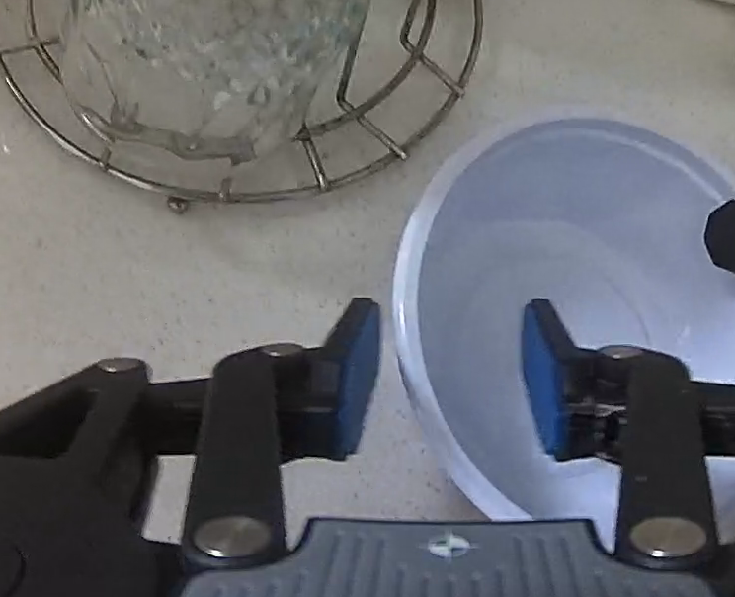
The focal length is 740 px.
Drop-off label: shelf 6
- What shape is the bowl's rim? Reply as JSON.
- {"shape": "round"}
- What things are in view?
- A translucent pale bowl, a clear glass container on a round wire rack, and a black gripper with blue pads are over a speckled light surface.
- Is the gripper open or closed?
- Open
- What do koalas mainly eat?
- Koalas mainly eat eucalyptus leaves.
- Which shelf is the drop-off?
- The drop-off is shelf 6.
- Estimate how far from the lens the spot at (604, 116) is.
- 18.2 cm
